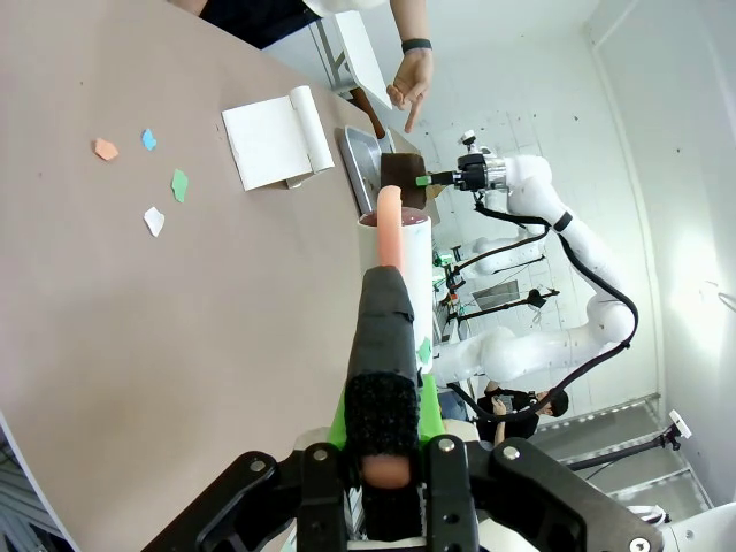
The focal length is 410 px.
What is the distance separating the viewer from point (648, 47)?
2.325 meters

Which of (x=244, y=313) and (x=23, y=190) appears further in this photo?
(x=244, y=313)

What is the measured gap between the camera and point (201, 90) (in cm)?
40.4

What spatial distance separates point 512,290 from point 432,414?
3122 millimetres

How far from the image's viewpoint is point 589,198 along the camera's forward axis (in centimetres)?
367.3

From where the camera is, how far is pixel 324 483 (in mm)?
91

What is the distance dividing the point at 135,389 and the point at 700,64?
10.246ft

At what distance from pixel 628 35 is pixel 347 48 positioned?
9.501 feet

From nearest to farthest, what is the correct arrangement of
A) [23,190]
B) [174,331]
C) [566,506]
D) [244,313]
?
[566,506], [23,190], [174,331], [244,313]

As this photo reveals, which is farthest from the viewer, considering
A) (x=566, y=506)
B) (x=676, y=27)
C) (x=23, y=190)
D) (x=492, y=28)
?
(x=492, y=28)

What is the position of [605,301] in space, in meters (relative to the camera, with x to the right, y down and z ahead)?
(0.575, 0.011, 0.935)

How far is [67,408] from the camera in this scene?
0.198 meters

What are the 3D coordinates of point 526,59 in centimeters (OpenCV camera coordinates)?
(153.5, -244.0, 358.4)

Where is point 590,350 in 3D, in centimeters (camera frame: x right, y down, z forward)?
(55.3, 13.6, 96.9)

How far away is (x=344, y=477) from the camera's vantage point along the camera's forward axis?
0.098 meters

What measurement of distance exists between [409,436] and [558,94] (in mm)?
4430

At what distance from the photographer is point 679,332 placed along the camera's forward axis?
297.5 centimetres

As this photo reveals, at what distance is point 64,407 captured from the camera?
7.74 inches

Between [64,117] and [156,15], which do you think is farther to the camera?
[156,15]

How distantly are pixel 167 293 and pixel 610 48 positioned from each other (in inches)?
167.81

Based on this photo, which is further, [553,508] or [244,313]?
[244,313]

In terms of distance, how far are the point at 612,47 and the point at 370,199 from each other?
3611mm

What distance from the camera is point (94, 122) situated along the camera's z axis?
0.254 m
